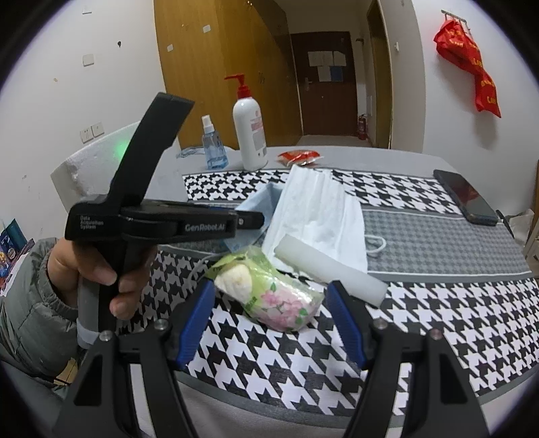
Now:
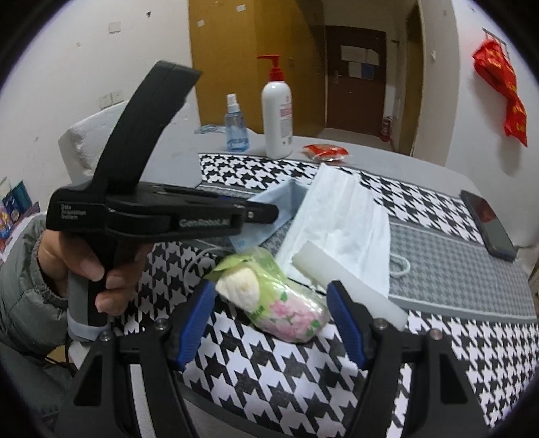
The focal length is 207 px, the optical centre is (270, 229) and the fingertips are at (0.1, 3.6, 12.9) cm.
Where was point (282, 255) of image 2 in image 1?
[266, 249]
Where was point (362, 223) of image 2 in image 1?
[335, 212]
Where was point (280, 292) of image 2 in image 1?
[270, 283]
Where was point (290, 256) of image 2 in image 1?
[272, 249]
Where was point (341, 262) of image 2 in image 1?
[319, 249]
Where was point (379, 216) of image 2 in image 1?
[351, 204]
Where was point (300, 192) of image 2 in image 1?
[278, 194]
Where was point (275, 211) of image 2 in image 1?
[261, 217]
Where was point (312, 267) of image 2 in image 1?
[293, 256]
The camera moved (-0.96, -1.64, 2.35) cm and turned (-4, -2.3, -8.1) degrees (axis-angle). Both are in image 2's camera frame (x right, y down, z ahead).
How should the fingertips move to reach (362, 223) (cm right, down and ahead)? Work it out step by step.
Match in image 1: (335, 212)
Lens distortion: small
Corrected for the turn = (335, 212) rotated by (4, 2.3, 8.1) degrees = (348, 207)
Shift in y = 207 − 223 = -16 px
Pixels from centre = 207 − 229 = -22 px
Depth = (focal length × move down − pixels from centre × move ahead) / shift = (207 × (-1.64) − (-22) × 2.35) / (-16) = (-339.48 − (-51.7)) / (-16) = -287.78 / (-16) = 18.0 cm
Right of the camera ≈ 8.6 cm
Down from the camera ≈ -0.5 cm
Offset = (right, down, depth) − fingertips = (8.6, -0.5, 18.0) − (0.1, 3.6, 12.9) = (8.5, -4.1, 5.1) cm
Between the fingers? no
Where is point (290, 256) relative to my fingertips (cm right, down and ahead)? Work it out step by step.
Match in image 1: (272, 249)
Lens distortion: small
Corrected for the turn = (272, 249) rotated by (4, 2.3, 8.1) degrees = (278, 235)
Shift in y = 235 − 256 = -21 px
Pixels from centre = 235 − 229 = 6 px
Depth = (focal length × move down − pixels from centre × move ahead) / shift = (207 × (-1.64) − 6 × 2.35) / (-21) = (-339.48 − 14.1) / (-21) = -353.58 / (-21) = 16.8 cm
Right of the camera = (x − centre x) × depth / focal length = (290 − 270) × 16.8 / 207 = 1.6 cm
Down from the camera = (y − centre y) × depth / focal length = (256 − 229) × 16.8 / 207 = 2.2 cm
Offset = (right, down, depth) − fingertips = (1.6, 2.2, 16.8) − (0.1, 3.6, 12.9) = (1.5, -1.4, 3.9) cm
Between the fingers? no
